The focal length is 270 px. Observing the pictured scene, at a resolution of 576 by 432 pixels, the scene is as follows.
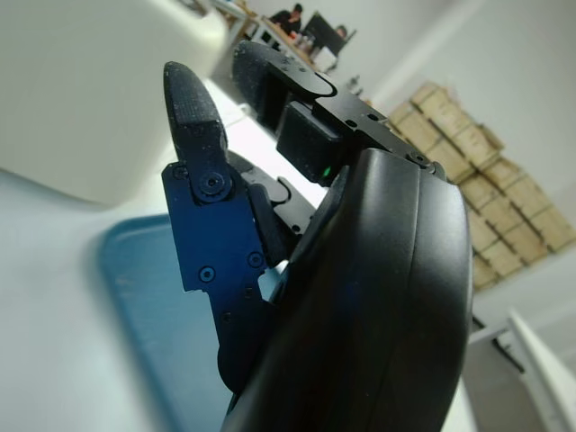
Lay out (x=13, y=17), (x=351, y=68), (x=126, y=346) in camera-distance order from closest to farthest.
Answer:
(x=13, y=17) < (x=126, y=346) < (x=351, y=68)

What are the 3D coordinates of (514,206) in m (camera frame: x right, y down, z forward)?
(2.456, -0.050, 2.779)

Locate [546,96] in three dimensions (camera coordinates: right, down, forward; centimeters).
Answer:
(255.2, -108.9, 248.5)

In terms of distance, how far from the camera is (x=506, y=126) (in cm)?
272.8

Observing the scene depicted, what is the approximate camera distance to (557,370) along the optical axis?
112.7 cm

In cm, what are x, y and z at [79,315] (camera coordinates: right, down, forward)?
(-12.9, 6.8, 17.4)

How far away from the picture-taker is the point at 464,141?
286.0 centimetres

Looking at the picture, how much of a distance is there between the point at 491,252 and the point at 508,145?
117.6 cm

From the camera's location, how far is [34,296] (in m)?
0.163

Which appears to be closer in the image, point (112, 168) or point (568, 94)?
point (112, 168)

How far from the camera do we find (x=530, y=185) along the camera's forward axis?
2.652m

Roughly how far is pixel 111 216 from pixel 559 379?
1682 mm

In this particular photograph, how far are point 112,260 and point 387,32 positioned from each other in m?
3.909

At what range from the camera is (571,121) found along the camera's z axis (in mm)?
2426

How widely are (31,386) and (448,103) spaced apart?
11.553ft

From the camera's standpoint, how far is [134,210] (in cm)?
24.2

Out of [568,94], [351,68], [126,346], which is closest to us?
[126,346]

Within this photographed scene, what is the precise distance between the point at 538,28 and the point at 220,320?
147.34 inches

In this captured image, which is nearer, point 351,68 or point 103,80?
point 103,80

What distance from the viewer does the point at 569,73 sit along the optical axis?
232.9 cm

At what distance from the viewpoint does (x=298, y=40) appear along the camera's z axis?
357.9cm

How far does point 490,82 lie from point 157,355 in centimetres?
362.2

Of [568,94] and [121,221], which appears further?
[568,94]
